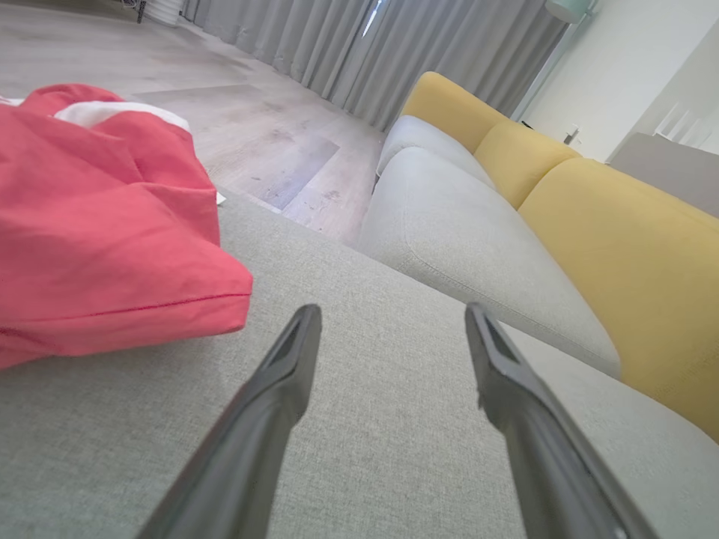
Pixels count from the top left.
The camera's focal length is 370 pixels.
Between the spot at column 32, row 385 and the spot at column 592, row 214, the object deeper in the scene is the spot at column 592, row 214.
Going straight from the spot at column 673, row 361 to the spot at column 44, row 451 covers 35.9 inches.
In camera coordinates, the spot at column 574, row 311 has a depth of 28.6 inches.
The estimated depth of the spot at column 44, row 451 from the camera is 6.0 inches.
The spot at column 673, row 361 sits 25.7 inches from the camera.
The depth at the spot at column 608, row 195 is 42.9 inches.
Seen from the camera, the spot at column 466, row 428 lies at a depth of 10.2 inches.
Measured point to point, the spot at column 32, row 385 and the spot at column 592, row 214 are 51.8 inches apart.
